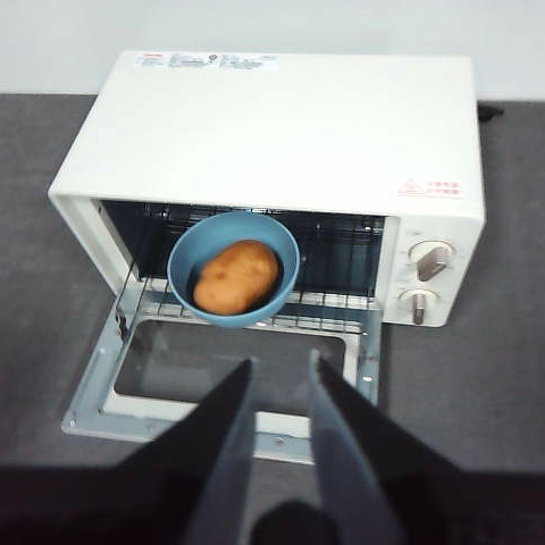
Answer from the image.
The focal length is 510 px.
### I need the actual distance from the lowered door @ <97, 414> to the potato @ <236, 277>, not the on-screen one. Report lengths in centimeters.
I'd say 19.0 centimeters.

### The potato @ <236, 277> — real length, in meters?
close to 0.085 meters

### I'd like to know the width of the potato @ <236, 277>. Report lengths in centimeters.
It measures about 5.8 centimeters.

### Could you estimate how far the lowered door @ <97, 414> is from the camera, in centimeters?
The lowered door @ <97, 414> sits about 48.6 centimeters away.

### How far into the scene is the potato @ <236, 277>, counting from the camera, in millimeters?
Approximately 453 millimeters.

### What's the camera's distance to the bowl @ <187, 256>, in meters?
I'd estimate 0.491 meters.

